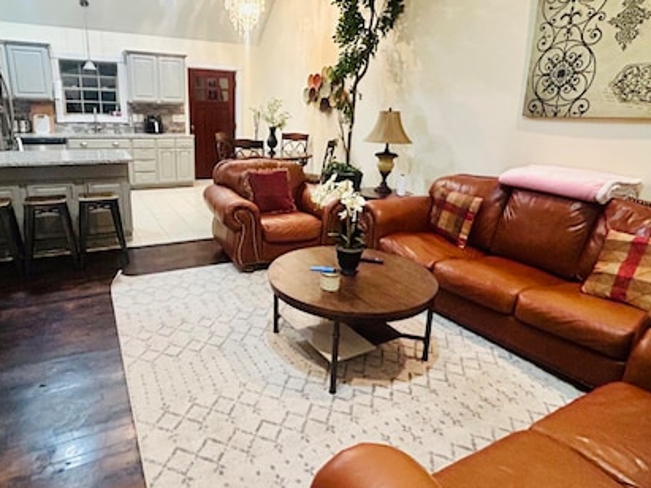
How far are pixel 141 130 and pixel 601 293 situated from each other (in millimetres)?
6943

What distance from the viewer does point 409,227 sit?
345cm

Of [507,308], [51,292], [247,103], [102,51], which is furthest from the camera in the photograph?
[247,103]

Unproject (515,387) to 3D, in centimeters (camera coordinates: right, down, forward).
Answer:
(98, 74, 237)

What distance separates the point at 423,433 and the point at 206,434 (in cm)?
97

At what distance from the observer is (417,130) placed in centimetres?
417

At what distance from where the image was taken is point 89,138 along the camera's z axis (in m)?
6.09

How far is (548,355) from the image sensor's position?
7.99 ft

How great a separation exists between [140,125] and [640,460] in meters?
7.53

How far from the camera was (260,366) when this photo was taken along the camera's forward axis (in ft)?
7.67

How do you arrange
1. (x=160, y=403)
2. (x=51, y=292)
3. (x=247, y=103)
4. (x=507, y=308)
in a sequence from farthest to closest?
1. (x=247, y=103)
2. (x=51, y=292)
3. (x=507, y=308)
4. (x=160, y=403)

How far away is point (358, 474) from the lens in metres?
0.95

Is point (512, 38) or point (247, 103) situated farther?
point (247, 103)

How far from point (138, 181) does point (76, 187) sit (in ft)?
9.85

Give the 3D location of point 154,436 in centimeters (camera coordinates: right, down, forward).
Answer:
(-76, 83, 181)

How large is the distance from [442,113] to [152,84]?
504cm

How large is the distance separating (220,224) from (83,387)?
1915 millimetres

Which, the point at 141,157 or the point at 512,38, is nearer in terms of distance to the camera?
the point at 512,38

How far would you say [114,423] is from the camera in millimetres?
1855

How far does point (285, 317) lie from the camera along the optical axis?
2828 mm

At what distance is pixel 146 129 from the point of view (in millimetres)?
6930

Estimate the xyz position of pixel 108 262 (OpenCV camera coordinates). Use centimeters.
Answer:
(-201, 16, 366)

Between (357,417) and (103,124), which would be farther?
(103,124)
